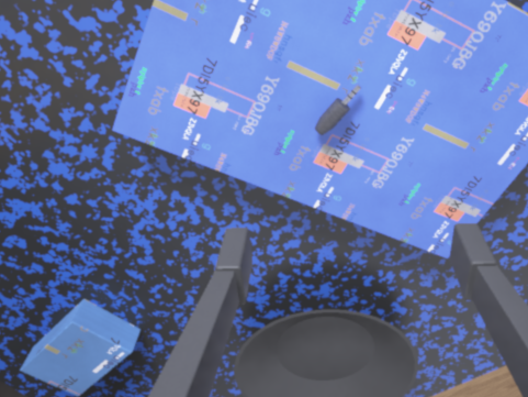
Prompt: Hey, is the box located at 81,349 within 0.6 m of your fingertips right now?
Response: Yes.

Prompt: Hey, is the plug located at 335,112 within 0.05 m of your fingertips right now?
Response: No.

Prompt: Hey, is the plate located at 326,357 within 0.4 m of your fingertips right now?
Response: Yes.

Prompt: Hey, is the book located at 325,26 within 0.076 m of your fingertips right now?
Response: No.

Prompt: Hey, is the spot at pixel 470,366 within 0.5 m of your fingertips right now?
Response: Yes.

